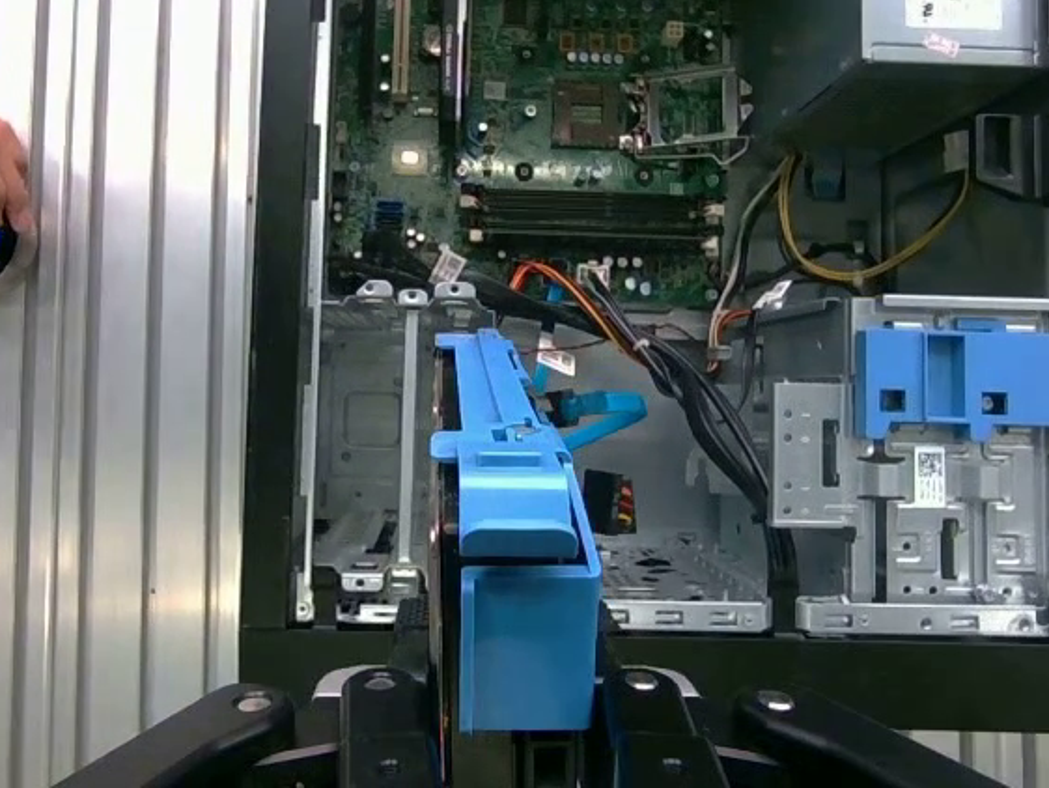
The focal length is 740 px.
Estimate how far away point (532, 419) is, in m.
0.135
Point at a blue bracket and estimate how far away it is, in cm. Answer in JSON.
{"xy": [979, 376], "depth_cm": 30.1}
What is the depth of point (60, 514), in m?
0.463
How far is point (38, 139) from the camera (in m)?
0.477
